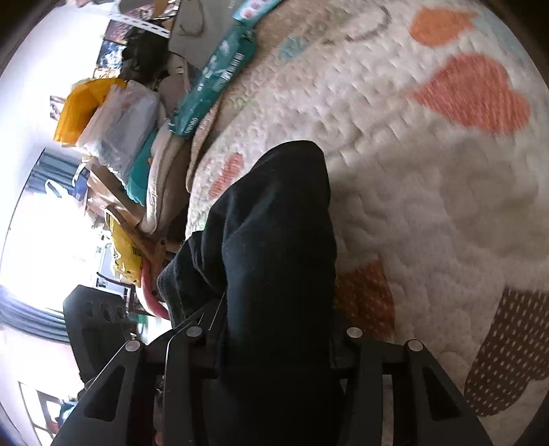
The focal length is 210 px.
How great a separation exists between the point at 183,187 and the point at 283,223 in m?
0.579

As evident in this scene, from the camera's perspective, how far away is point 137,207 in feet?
2.481

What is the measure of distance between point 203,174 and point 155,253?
0.630 m

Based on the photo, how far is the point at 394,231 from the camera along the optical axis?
0.373 ft

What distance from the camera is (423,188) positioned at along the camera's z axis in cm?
10.0

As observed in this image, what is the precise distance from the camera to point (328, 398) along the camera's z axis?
2.43 inches

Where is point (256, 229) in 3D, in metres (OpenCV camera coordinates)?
(-0.007, -0.003, 0.095)

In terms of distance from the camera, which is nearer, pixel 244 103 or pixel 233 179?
pixel 233 179

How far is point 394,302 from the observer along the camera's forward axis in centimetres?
10.4

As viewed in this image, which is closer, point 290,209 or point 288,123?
point 290,209

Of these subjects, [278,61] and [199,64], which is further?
[199,64]

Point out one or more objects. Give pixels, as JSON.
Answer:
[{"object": "clear plastic bag", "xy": [120, 126]}, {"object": "yellow bag", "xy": [82, 109]}]

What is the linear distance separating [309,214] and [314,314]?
0.044 meters

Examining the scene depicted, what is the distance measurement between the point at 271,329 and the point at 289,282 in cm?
2.0

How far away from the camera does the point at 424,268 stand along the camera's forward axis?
0.094 meters

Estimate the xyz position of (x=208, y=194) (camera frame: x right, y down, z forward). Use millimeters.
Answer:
(-106, -71, 340)

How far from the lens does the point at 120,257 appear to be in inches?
28.78

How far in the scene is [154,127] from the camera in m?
0.623
